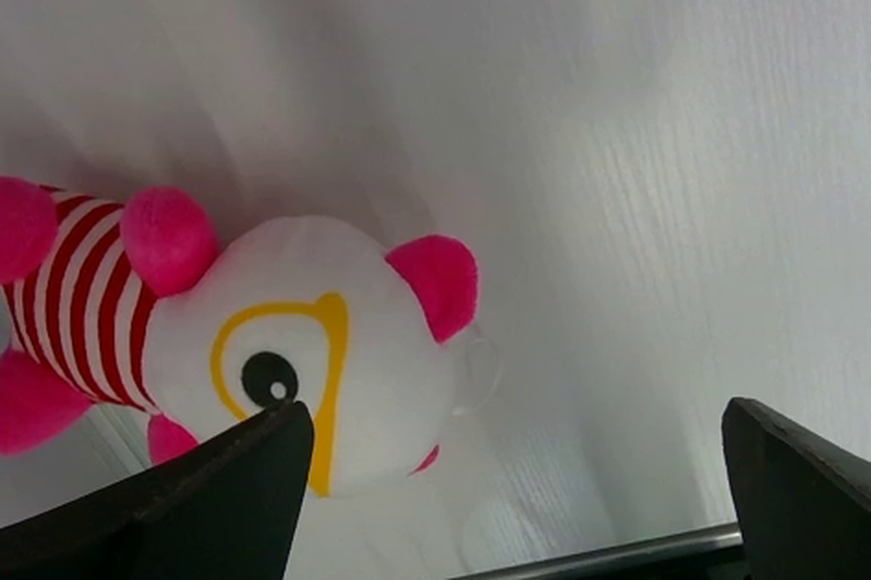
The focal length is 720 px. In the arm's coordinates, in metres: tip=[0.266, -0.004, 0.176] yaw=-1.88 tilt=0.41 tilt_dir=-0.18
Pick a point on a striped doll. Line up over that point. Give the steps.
Striped doll: at (174, 326)
Spot straight below the gripper: (540, 194)
Error right in the picture ~ -0.127 m
Error up in the picture ~ -0.028 m
Picture right, in the arm's axes = (cos(yaw), sin(yaw)) = (cos(-1.88), sin(-1.88)) = (-0.304, -0.953)
Picture up, in the arm's axes = (-sin(yaw), cos(yaw)) = (0.953, -0.304)
Move = error right * picture right + error up * picture up = -0.127 * (-0.304, -0.953) + (-0.028) * (0.953, -0.304) = (0.012, 0.130) m
Target = tip + move = (0.266, -0.004) + (0.012, 0.130) = (0.278, 0.126) m
Distance to move = sqrt(0.012**2 + 0.130**2) = 0.131 m
Lined up before moving (within 0.02 m)? 0.131 >= 0.02, so no
